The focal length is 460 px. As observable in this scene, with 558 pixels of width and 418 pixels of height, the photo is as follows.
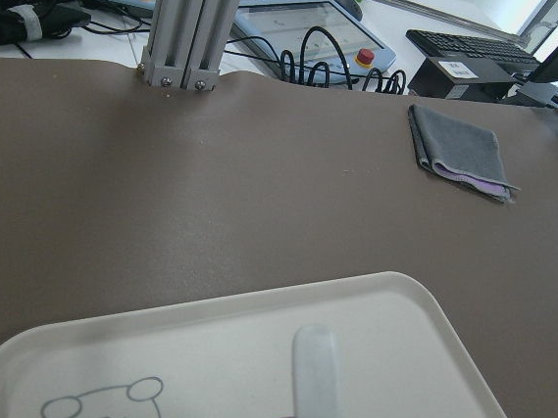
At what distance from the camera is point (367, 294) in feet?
1.166

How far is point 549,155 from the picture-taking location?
0.664 meters

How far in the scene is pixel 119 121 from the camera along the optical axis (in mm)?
383

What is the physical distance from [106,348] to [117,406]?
33 mm

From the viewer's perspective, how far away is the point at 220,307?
298 mm

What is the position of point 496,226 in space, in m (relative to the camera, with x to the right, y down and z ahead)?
(0.235, 0.019, 0.488)

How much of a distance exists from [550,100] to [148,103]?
931 millimetres

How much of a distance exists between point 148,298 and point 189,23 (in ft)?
0.769

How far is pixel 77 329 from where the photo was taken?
0.843 feet

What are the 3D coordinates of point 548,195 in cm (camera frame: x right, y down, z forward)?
(34.7, -1.8, 57.9)

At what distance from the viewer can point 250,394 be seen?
272 mm

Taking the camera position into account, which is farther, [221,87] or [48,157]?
[221,87]

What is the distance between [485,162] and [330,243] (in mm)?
281

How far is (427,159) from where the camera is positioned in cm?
50.8

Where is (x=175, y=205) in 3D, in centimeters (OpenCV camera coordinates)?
(-7.9, -0.3, 34.6)

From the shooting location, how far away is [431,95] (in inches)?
33.22

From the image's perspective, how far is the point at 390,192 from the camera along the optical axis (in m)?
0.457

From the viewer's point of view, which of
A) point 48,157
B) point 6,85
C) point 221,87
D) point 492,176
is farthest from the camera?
point 492,176

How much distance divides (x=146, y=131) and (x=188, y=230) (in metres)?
0.106

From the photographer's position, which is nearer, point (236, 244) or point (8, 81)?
point (236, 244)

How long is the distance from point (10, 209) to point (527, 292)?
43.9cm

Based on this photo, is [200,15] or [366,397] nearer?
[366,397]

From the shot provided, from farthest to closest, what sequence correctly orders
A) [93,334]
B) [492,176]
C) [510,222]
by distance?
1. [492,176]
2. [510,222]
3. [93,334]
